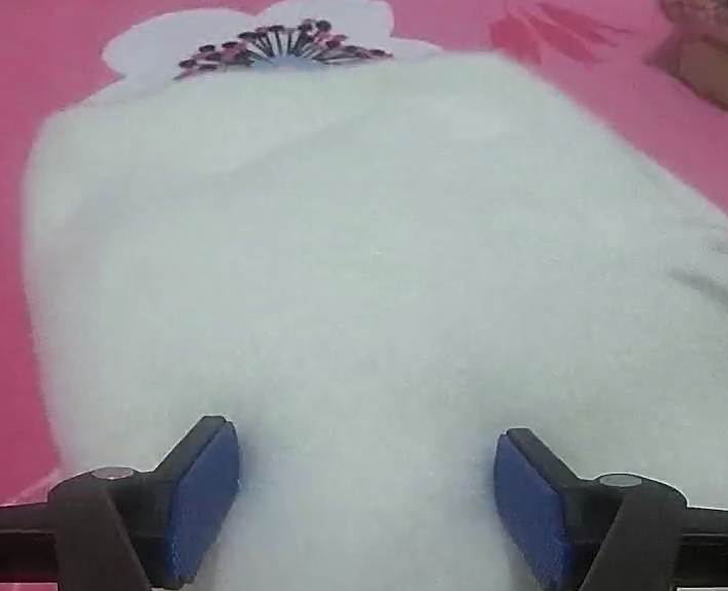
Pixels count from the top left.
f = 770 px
Query: How far is the surface at [265, 289] from me, looking through this camera (cm)?
Result: 19.2 centimetres
Query: What's the depth of the surface at [535, 310] in this frame (cm)?
Result: 18.4 centimetres
Query: what depth is the surface at [276, 145] at
I need it in cm.
Result: 25.0 centimetres
Query: How far is the surface at [319, 571] to the surface at [340, 588] (cm)?
Result: 0.5 centimetres
